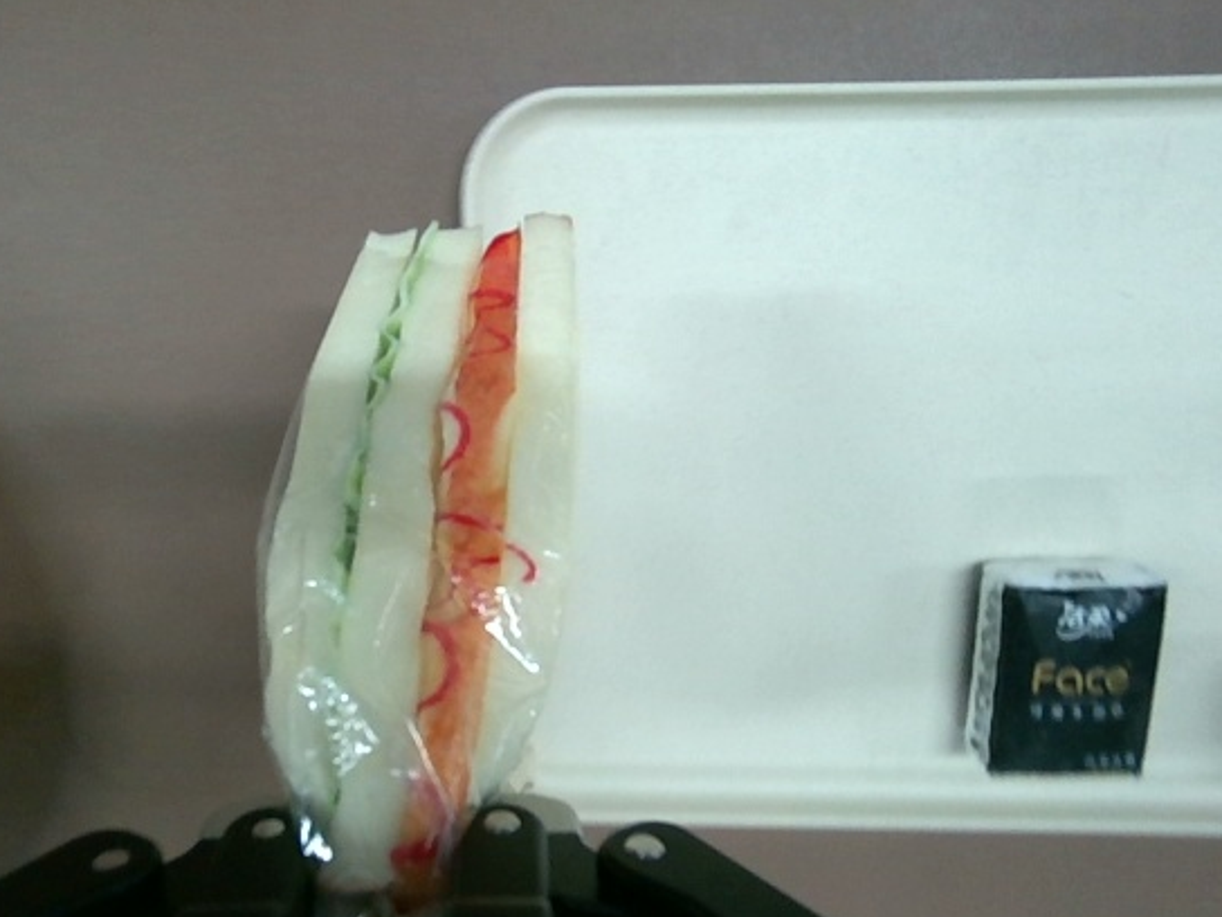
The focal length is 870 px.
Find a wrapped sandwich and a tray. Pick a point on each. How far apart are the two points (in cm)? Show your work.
Wrapped sandwich: at (430, 563), depth ~ 12.8 cm
Tray: at (800, 403), depth ~ 31.1 cm
Offset across the image ~ 12.1 cm
Depth offset = 31.1 - 12.8 = 18.3 cm
Total distance = sqrt(offset across the image**2 + depth offset**2) = sqrt(12.1**2 + 18.3**2) = 21.9 cm
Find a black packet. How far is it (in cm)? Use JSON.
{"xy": [1068, 666], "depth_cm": 30.6}
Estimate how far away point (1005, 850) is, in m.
0.34
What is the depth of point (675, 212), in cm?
30.0
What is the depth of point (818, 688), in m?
0.33
